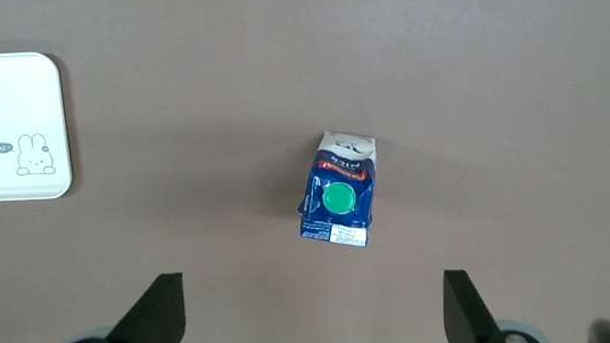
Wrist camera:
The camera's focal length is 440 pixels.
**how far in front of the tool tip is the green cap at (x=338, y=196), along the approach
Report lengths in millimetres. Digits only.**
285

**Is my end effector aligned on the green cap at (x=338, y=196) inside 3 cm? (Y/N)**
N

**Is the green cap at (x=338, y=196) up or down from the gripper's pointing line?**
down

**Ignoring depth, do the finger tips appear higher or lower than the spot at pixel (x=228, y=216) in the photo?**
lower

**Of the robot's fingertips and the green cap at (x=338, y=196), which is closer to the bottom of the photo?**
the robot's fingertips

